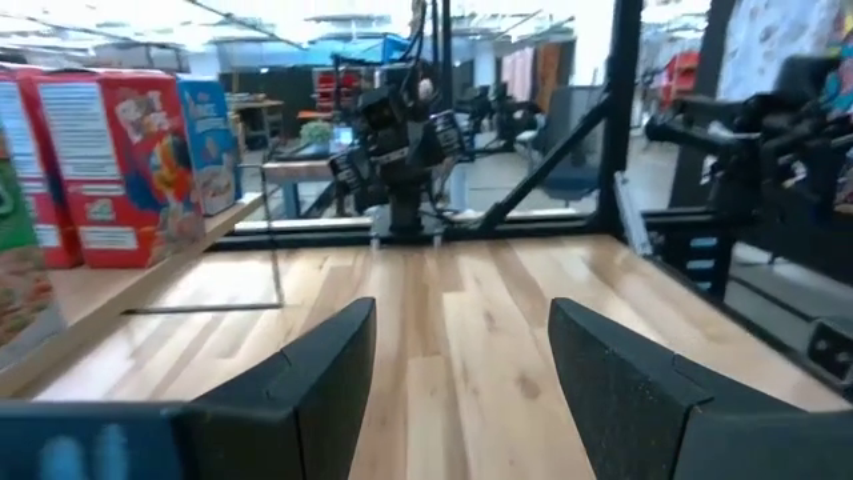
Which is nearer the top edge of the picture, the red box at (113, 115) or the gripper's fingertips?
The red box at (113, 115) is nearer the top of the picture than the gripper's fingertips.
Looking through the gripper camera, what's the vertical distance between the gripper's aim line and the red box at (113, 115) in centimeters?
Jog 4 centimeters up.
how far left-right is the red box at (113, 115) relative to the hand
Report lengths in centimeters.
Around 20 centimeters left.
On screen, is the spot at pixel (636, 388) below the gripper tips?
Yes.
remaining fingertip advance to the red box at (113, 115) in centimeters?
Something like 17 centimeters.
